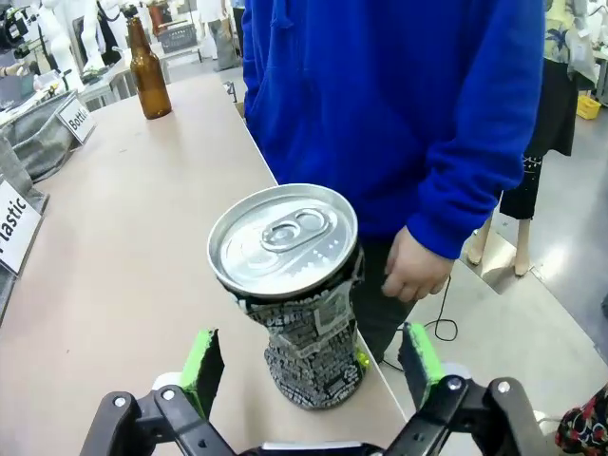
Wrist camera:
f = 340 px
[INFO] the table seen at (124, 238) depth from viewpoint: 30.5 cm
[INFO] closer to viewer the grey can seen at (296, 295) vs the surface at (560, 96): The grey can seen at (296, 295)
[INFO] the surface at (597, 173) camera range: 186.7 cm
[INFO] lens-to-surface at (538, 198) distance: 169.8 cm
